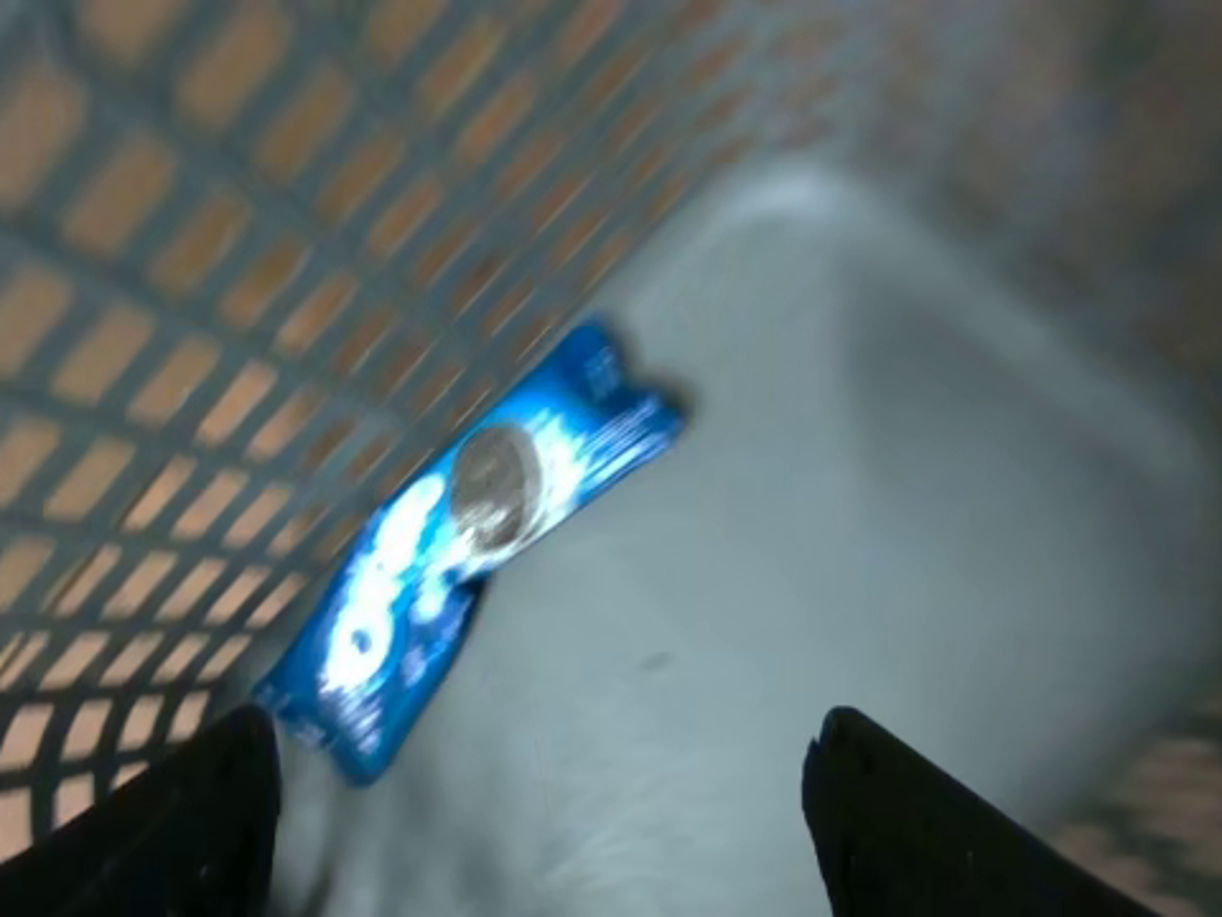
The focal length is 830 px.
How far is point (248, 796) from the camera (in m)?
0.094
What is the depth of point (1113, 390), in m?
0.248
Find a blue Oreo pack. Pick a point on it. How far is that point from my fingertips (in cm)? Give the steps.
Where the fingertips would meet: pixel (532, 753), depth ≈ 9.5 cm
Blue Oreo pack: pixel (574, 429), depth ≈ 29.7 cm
Ahead = object depth - fingertip depth = 29.7 - 9.5 = 20.2 cm
Right of the fingertips ≈ 1.3 cm
Down from the fingertips ≈ -4.5 cm
Distance = sqrt(ahead^2 + right^2 + down^2) = sqrt(20.2^2 + 1.3^2 + (-4.5)^2) = 20.7 cm
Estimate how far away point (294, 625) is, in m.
0.339
